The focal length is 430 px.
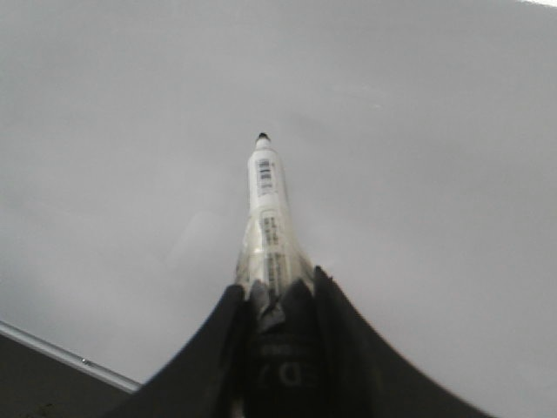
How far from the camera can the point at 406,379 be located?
6.9cm

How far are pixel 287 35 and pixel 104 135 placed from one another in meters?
0.145

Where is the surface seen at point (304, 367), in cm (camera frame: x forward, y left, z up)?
(7.5, -0.5, -2.9)

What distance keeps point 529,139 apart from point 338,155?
0.102 metres

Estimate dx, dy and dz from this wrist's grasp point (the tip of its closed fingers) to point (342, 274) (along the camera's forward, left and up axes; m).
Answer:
(0.159, -0.040, -0.017)

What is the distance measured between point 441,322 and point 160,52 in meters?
0.245

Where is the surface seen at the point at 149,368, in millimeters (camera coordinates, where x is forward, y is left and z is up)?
(379, 111, -149)

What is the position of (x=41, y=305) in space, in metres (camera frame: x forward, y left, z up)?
(0.398, 0.216, -0.098)

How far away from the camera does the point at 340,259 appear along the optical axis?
0.895ft

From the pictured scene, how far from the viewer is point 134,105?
0.289 m

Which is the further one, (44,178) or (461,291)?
(44,178)

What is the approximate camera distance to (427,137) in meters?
0.246

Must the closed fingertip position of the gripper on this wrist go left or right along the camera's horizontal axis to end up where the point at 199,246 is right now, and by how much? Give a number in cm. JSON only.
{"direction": "left", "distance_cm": 5.8}

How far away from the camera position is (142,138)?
11.53 inches

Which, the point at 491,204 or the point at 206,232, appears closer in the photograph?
the point at 491,204

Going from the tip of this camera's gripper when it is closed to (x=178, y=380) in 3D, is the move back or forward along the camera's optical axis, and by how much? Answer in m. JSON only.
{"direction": "back", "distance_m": 0.046}

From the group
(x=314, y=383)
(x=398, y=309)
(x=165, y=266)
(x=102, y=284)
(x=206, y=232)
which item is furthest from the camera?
(x=102, y=284)

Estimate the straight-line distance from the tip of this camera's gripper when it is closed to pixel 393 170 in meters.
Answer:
0.158

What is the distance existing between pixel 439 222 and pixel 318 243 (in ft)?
0.241

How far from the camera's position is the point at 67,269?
0.366 metres

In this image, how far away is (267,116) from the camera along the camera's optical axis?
266 millimetres

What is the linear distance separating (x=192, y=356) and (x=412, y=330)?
225 millimetres

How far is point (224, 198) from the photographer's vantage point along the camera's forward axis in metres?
0.288

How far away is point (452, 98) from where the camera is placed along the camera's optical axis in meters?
0.240

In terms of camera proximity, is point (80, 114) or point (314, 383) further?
point (80, 114)

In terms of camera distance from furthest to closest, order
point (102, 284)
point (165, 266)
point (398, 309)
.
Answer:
point (102, 284) > point (165, 266) > point (398, 309)
